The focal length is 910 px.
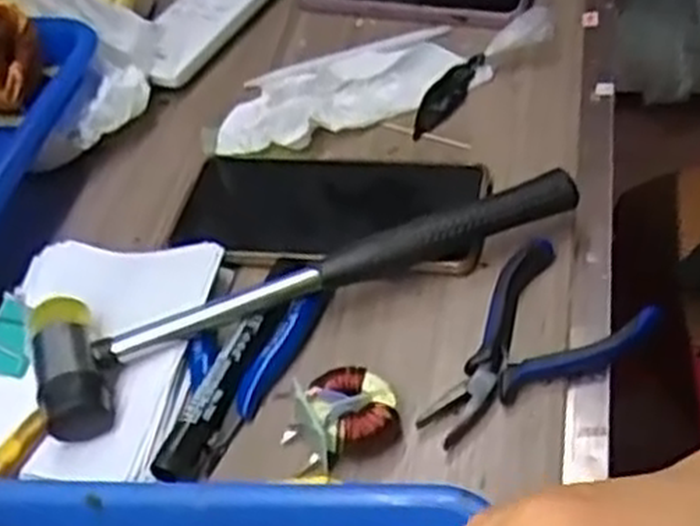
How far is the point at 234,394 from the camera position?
0.43 metres

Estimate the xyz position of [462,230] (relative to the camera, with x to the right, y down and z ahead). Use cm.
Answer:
(5.6, -1.5, 45.0)

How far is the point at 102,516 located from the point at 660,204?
1.709 ft

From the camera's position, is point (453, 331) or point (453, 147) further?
point (453, 147)

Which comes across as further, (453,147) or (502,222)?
(453,147)

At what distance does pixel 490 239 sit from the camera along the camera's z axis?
46.3 centimetres

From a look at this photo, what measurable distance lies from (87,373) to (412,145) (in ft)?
0.72

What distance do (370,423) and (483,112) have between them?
23.4 centimetres

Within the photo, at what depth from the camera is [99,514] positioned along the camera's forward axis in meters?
0.39

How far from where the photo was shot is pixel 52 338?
447 millimetres

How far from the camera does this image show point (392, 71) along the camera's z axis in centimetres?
58.6

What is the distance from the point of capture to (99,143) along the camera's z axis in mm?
568

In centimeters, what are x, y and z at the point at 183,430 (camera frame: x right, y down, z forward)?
(-7.0, 7.4, 41.1)

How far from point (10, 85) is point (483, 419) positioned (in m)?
0.32

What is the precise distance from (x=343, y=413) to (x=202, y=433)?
0.214 feet

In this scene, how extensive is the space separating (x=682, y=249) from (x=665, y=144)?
84.9 centimetres

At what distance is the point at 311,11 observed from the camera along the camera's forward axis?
25.79 inches

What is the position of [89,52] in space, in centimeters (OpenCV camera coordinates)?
(-14.1, -11.6, 56.5)

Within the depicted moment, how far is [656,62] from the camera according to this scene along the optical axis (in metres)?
1.41

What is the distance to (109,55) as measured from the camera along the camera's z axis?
1.936 feet
